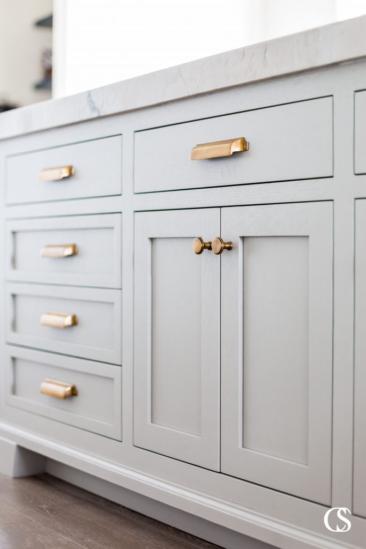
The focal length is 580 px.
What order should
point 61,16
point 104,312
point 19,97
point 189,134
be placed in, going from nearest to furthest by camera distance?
1. point 189,134
2. point 104,312
3. point 61,16
4. point 19,97

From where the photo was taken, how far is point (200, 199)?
42.0 inches

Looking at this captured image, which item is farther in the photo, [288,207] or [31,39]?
[31,39]

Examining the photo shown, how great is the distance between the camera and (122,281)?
1.23m

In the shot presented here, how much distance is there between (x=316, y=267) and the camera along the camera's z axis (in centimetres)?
89

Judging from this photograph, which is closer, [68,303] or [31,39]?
[68,303]

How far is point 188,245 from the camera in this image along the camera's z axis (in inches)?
43.3

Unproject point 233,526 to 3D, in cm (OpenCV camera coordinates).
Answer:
(9, 43, 100)

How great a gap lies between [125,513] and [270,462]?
18.5 inches

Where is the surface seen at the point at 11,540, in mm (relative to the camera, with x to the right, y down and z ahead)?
(-338, 524, 1148)

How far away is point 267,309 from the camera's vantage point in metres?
0.96

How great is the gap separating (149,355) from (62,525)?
41cm

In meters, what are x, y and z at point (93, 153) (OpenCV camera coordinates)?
(-0.20, -0.27, 1.30)

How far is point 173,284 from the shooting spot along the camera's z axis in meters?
1.12

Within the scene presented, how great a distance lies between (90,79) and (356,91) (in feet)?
4.01

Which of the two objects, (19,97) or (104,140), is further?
(19,97)

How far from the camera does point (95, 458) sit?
4.26 feet

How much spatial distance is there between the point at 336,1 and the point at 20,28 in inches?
67.7

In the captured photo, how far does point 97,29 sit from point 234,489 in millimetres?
1464

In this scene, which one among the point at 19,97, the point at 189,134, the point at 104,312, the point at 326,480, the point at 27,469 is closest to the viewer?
the point at 326,480

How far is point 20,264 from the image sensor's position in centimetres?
154

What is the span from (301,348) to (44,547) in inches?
25.1

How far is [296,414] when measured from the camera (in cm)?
93
